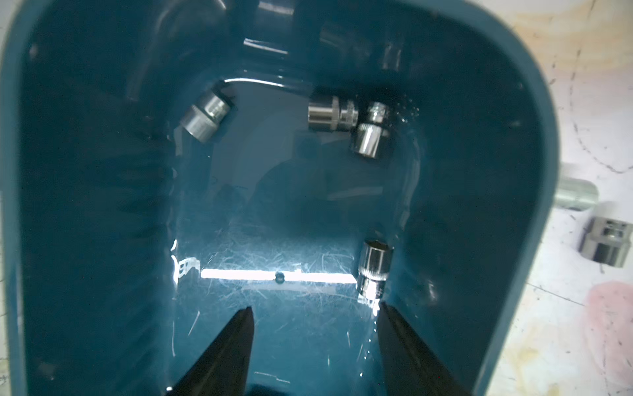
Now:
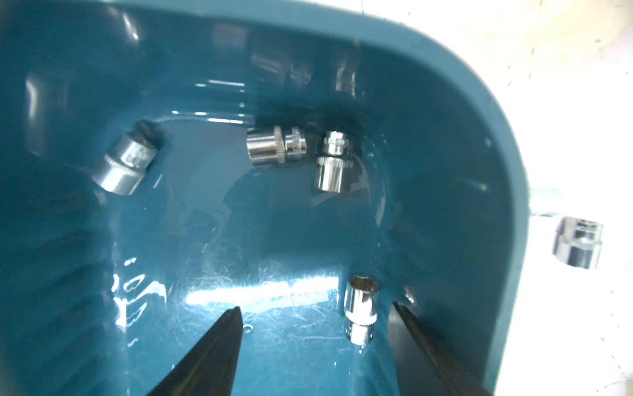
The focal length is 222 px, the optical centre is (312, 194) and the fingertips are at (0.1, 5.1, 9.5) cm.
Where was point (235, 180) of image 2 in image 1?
[288, 139]
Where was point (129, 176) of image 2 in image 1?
[208, 125]
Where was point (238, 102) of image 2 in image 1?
[301, 71]
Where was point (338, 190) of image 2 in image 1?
[373, 155]
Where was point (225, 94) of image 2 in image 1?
[295, 62]
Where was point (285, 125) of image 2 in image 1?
[341, 96]
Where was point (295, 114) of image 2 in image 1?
[348, 86]
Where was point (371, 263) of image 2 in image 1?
[388, 234]
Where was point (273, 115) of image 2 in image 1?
[329, 85]
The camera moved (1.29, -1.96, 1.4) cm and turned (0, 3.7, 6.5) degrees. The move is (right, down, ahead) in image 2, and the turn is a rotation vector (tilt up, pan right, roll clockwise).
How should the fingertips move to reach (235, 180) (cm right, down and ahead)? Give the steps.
Match in image 1: (288, 139)
Lens distortion: small, but non-square pixels can throw off triangulation
Depth by eye ≈ 11.1 cm
Right of the camera = (x − centre x) × depth / focal length = (235 − 312) × 11.1 / 222 = -3.8 cm
Down from the camera = (y − centre y) × depth / focal length = (180 − 194) × 11.1 / 222 = -0.7 cm
From the fingertips = (right, down, depth) − fingertips = (-3.8, -0.7, 11.1) − (0.1, 5.1, 9.5) = (-3.9, -5.8, 1.6) cm
If I closed now, would that point be between the fingertips? no
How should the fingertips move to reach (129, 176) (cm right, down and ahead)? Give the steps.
Match in image 1: (208, 125)
Lens distortion: small
Corrected for the turn = (208, 125) rotated by (0, -3.7, -6.5) degrees = (182, 136)
Disparity in x = 182 − 129 = 53 px
Pixels from centre = 182 − 312 = -130 px
Depth = (focal length × move right − pixels from centre × move ahead) / disparity = (222 × 1.29 − (-130) × 1.4) / 53 = (286.38 − (-182)) / 53 = 468.38 / 53 = 8.8 cm
Right of the camera = (x − centre x) × depth / focal length = (129 − 312) × 8.8 / 222 = -7.3 cm
Down from the camera = (y − centre y) × depth / focal length = (176 − 194) × 8.8 / 222 = -0.7 cm
From the fingertips = (right, down, depth) − fingertips = (-7.3, -0.7, 8.8) − (0.1, 5.1, 9.5) = (-7.4, -5.8, -0.7) cm
If I closed now, would that point be between the fingertips? no
